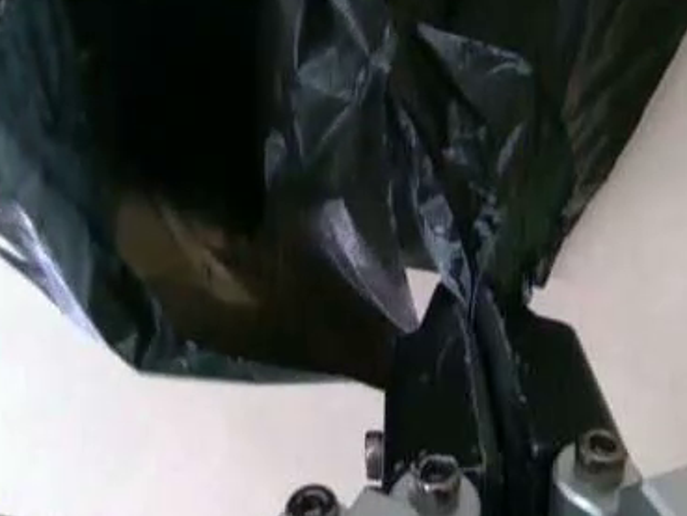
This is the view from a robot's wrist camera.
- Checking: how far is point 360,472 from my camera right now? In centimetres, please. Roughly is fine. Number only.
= 58
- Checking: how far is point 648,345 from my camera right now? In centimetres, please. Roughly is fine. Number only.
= 50
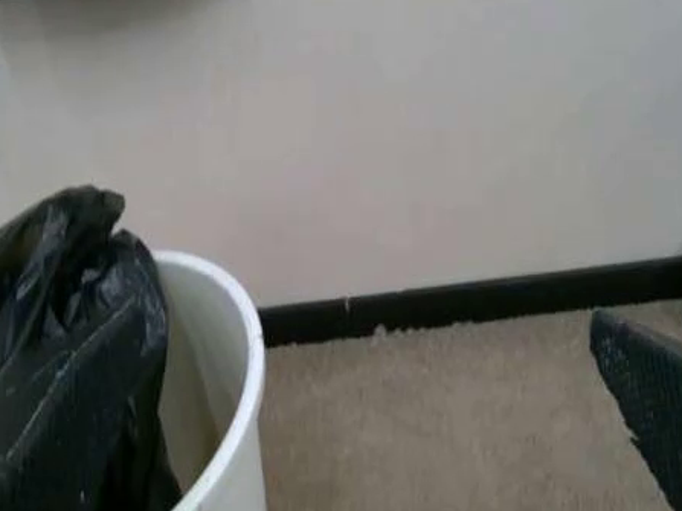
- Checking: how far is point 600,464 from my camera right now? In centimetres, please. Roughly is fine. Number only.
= 57
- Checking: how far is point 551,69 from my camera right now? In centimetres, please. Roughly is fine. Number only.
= 62
